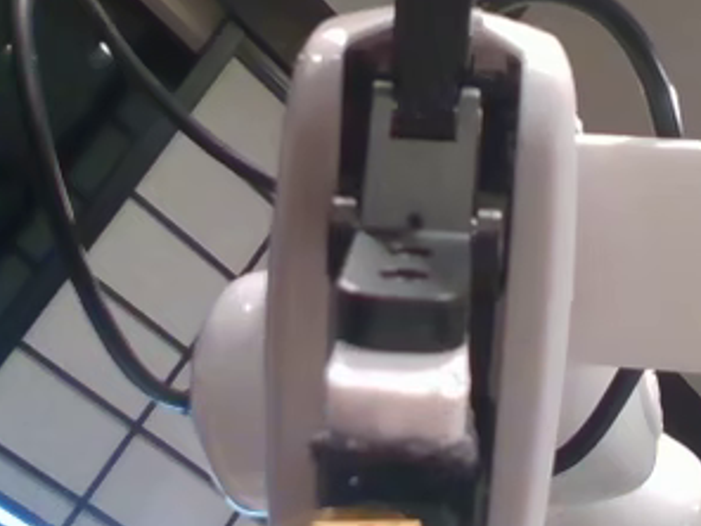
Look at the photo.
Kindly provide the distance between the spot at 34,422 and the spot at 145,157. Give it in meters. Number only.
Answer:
0.7
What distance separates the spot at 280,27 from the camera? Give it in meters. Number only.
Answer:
3.0
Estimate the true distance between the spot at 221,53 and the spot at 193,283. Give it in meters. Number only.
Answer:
0.5
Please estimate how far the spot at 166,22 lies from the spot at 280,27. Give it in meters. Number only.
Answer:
0.3
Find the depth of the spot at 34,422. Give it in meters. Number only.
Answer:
2.8
